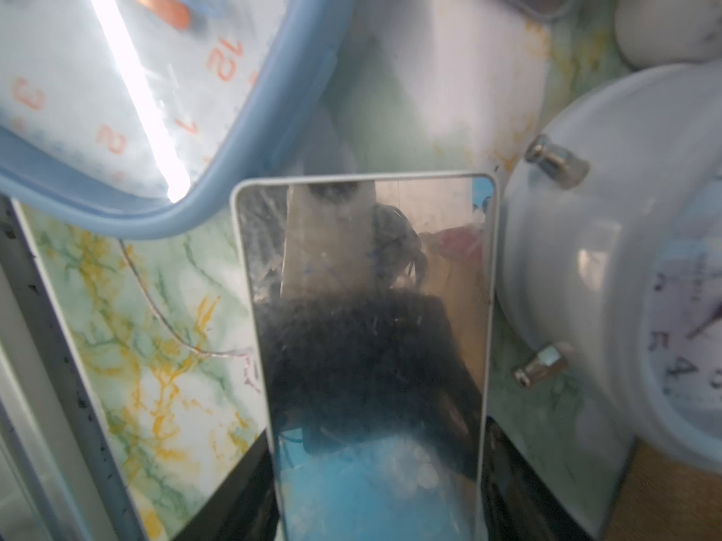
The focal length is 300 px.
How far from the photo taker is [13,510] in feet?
0.427

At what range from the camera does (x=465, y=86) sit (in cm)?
8.6

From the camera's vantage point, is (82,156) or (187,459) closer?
(82,156)

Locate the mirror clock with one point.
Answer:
(368, 281)

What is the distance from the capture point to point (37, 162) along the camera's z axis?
84 mm

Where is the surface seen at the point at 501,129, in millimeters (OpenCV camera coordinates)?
(42, -39, 88)

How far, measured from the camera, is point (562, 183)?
6.6 centimetres

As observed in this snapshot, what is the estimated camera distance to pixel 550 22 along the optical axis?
0.081 metres

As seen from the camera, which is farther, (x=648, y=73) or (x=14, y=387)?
(x=14, y=387)

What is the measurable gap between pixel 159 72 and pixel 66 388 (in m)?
0.115

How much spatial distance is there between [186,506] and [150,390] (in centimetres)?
5.3

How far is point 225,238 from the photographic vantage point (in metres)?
0.099

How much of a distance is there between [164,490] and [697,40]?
0.708ft

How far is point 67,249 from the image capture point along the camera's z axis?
0.330 feet

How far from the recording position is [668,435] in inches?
2.26

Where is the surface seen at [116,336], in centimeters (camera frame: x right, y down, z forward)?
(-8.6, 2.2, 10.9)

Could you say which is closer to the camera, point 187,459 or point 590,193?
point 590,193

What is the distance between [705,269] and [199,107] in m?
0.128
